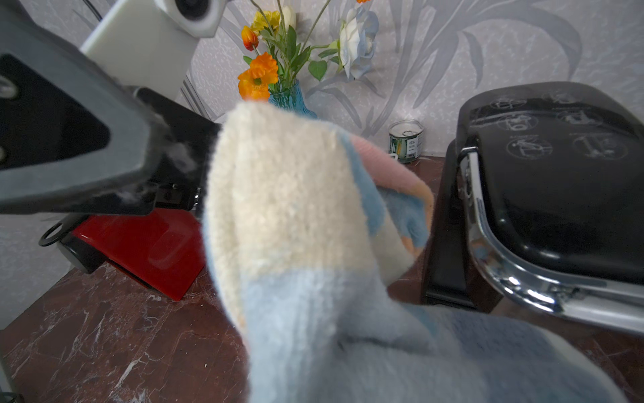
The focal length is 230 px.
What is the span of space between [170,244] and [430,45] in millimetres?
598

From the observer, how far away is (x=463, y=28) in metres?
0.395

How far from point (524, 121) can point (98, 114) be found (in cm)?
24.4

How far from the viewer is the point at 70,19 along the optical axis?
0.550 metres

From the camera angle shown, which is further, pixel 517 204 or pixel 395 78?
pixel 395 78

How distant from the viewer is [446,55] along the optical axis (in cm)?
43.0

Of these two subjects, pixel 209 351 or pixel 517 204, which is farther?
pixel 209 351

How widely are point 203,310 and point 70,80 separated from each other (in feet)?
1.372

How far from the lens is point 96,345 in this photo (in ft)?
1.359

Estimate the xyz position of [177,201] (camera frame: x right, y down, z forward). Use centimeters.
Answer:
(-9.8, -0.1, 16.3)

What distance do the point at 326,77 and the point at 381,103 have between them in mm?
150

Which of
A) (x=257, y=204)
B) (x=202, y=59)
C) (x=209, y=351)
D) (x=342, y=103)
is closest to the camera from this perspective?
(x=257, y=204)

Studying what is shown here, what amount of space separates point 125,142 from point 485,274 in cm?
17.1

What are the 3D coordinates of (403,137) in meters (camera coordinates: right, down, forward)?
(0.194, -0.134, 0.496)

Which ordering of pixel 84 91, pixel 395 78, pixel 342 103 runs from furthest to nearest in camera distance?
pixel 342 103
pixel 395 78
pixel 84 91

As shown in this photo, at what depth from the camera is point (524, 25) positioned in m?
0.362

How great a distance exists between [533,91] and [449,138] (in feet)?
1.178

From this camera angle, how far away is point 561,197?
12.5 centimetres

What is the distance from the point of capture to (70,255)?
322 mm

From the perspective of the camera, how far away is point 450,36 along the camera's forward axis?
0.409 metres

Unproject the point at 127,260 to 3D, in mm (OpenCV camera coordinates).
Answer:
(-297, 85, 359)

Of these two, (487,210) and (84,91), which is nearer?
(84,91)

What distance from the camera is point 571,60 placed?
36.6 centimetres
